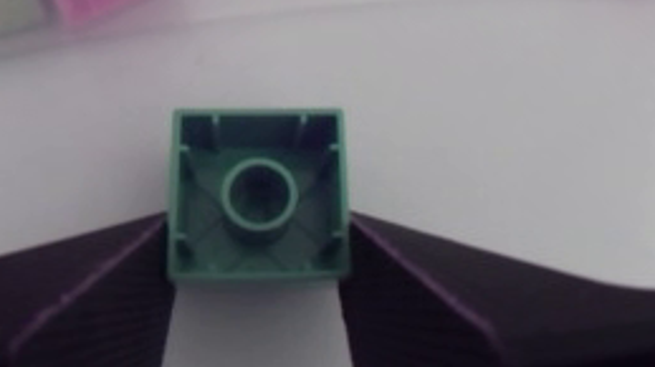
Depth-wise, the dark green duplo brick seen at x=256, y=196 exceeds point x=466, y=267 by 33 mm.
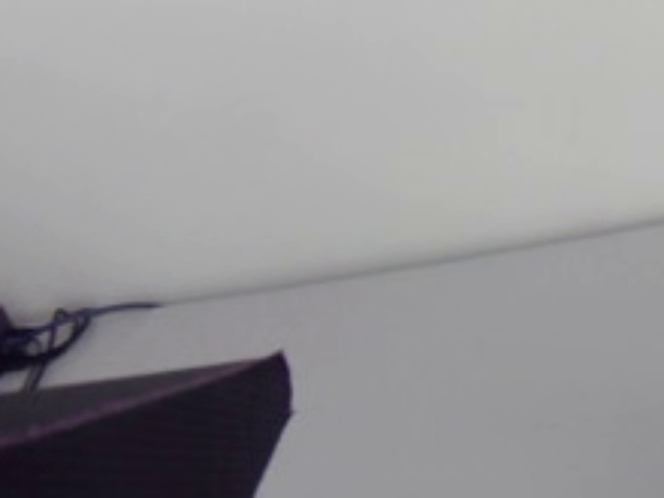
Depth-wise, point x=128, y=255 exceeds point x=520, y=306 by 148 mm.
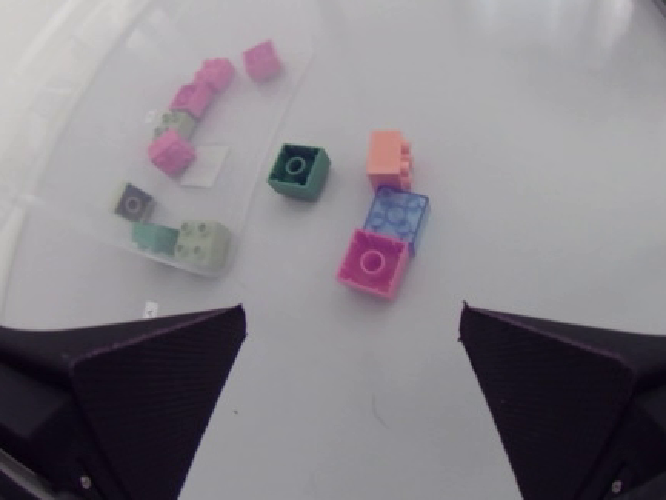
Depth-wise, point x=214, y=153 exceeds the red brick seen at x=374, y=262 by 88 mm.
